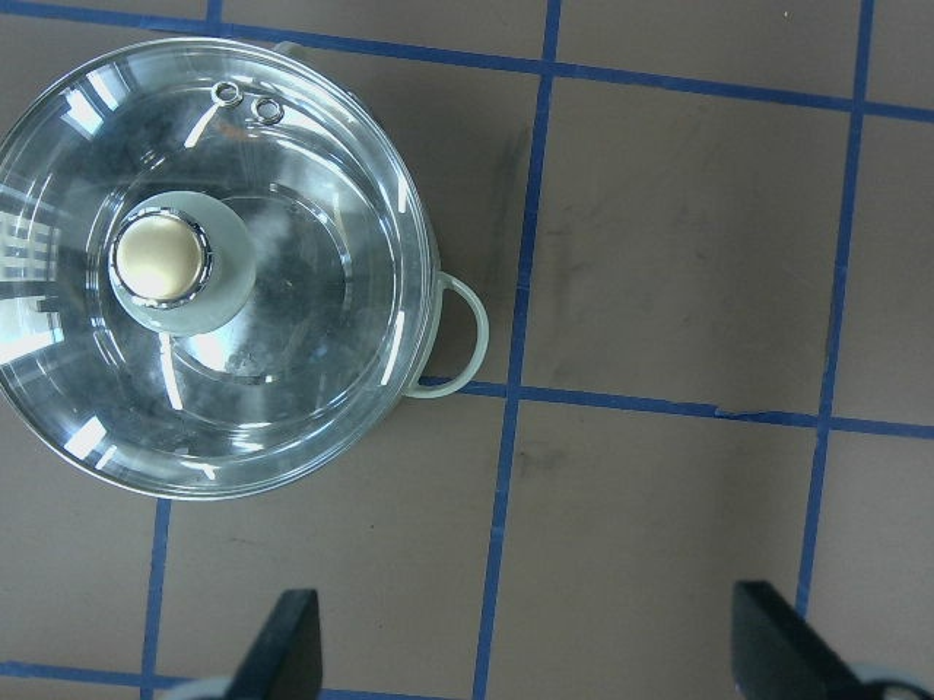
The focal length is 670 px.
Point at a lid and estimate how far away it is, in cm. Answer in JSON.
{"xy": [294, 366], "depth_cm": 41.7}
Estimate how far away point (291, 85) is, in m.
0.359
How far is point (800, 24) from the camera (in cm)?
50.0
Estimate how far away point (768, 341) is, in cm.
50.7
